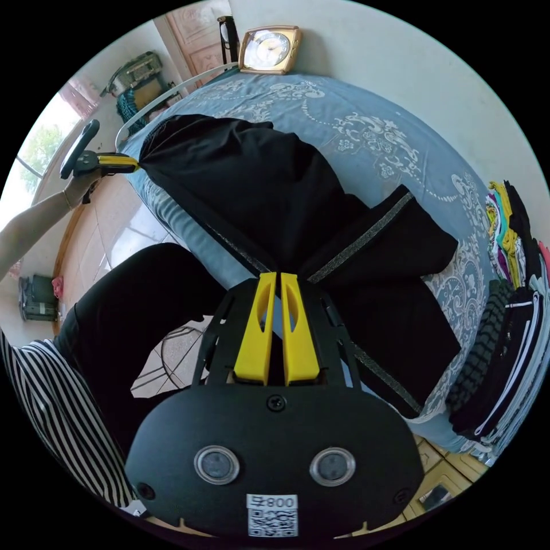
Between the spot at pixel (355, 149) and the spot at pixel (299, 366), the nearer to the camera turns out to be the spot at pixel (299, 366).
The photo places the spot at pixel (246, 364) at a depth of 62 millimetres.
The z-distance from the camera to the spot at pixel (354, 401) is 44 millimetres.
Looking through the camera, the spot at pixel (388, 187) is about 256 millimetres away.
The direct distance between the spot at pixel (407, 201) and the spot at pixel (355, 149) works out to 176 millimetres.
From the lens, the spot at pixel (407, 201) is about 235 millimetres away.
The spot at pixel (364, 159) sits 274 millimetres from the camera.
